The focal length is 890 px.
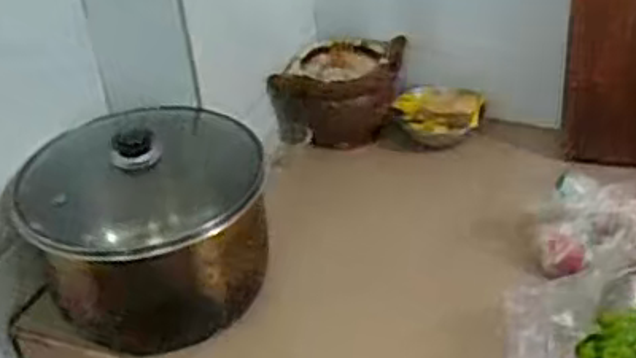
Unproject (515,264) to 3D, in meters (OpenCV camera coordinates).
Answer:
(0.207, 0.090, 0.939)

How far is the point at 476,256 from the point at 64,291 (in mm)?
418

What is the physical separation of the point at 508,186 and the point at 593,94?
166mm

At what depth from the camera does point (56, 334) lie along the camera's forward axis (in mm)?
822

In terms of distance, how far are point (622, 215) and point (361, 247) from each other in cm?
26.2

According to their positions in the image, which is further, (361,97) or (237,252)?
(361,97)

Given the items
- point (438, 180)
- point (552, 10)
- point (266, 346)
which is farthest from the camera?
point (552, 10)

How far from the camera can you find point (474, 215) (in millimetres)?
973

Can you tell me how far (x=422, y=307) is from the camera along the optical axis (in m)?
0.90

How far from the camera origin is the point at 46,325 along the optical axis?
820mm

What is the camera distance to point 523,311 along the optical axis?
73.1 centimetres

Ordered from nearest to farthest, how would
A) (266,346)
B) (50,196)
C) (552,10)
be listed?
(266,346) < (50,196) < (552,10)

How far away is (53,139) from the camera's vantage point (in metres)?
0.85

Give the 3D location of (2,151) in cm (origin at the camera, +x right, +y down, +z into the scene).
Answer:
(-29.7, -2.5, 83.1)

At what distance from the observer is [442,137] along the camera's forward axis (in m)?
1.02

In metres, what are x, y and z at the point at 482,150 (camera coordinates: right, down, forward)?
(0.188, -0.033, 1.023)

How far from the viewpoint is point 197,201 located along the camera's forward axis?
922mm

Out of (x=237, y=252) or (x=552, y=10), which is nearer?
(x=237, y=252)

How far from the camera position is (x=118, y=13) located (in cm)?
84.5

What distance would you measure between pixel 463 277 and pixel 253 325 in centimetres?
23.8

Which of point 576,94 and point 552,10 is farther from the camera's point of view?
point 552,10

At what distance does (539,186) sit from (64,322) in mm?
526

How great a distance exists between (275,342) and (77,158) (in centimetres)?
27.3
